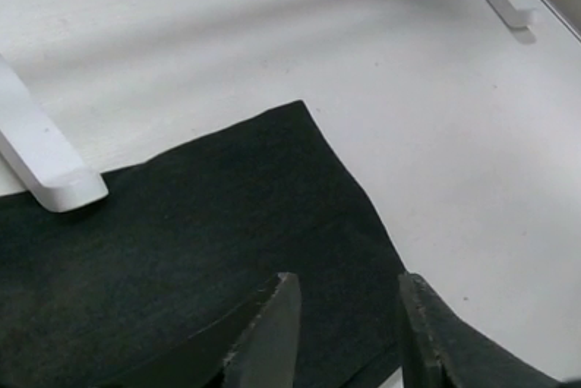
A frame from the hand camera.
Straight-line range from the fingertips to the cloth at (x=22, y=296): 9 inches.
